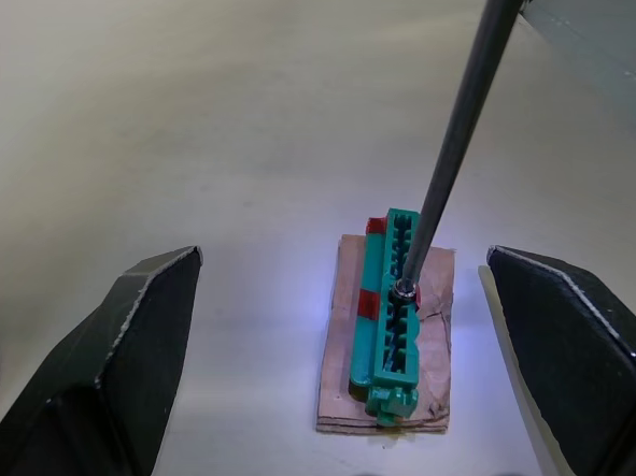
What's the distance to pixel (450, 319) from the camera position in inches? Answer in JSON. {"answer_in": 3.9}
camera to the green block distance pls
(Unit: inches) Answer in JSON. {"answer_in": 3.4}
